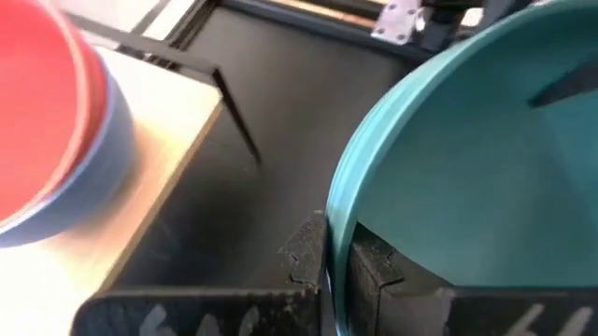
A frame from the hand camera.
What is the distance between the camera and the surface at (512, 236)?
~13.7 cm
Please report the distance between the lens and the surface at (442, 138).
~11.6 cm
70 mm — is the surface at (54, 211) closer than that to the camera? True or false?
false
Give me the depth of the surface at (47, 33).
~19.2 cm
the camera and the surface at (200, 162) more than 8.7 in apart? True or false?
true
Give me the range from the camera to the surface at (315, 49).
~46.5 cm
